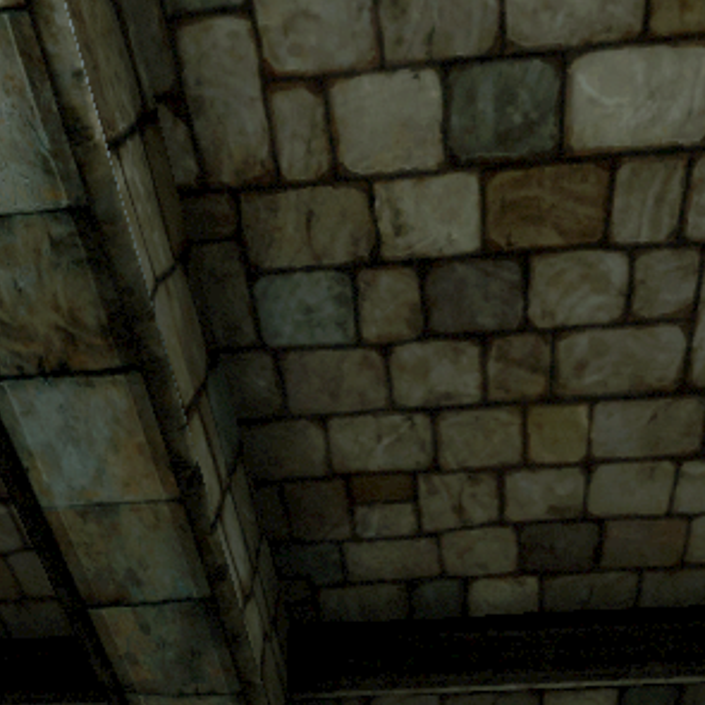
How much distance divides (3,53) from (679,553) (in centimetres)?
367

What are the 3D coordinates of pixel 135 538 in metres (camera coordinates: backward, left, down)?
(-3.15, 0.89, 0.79)

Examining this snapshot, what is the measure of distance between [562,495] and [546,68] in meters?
1.99

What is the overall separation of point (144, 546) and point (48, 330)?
0.96 meters

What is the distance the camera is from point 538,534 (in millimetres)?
3947

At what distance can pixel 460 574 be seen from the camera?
4.13 metres

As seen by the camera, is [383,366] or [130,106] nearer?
[130,106]

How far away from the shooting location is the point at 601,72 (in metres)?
2.95

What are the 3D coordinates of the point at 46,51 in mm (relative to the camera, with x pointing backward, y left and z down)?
(-2375, 829, -795)

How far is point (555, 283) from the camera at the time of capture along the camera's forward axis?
3.32m

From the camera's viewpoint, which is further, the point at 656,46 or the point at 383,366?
the point at 383,366

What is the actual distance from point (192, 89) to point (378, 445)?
171 centimetres

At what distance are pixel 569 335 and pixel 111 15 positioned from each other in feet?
6.94

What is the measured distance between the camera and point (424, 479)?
3.84 metres

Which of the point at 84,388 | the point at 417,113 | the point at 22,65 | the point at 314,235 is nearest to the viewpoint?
the point at 22,65

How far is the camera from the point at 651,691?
397 centimetres

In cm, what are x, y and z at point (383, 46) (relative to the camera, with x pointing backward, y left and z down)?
(-299, -13, -106)

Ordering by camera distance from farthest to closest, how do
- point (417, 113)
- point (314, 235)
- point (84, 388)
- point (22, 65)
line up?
1. point (314, 235)
2. point (417, 113)
3. point (84, 388)
4. point (22, 65)

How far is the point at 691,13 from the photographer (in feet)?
9.33

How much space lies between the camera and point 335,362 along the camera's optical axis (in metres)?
3.58

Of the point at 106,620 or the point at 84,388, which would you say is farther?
the point at 106,620

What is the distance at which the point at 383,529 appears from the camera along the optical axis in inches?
158

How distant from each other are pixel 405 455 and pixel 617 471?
42.5 inches
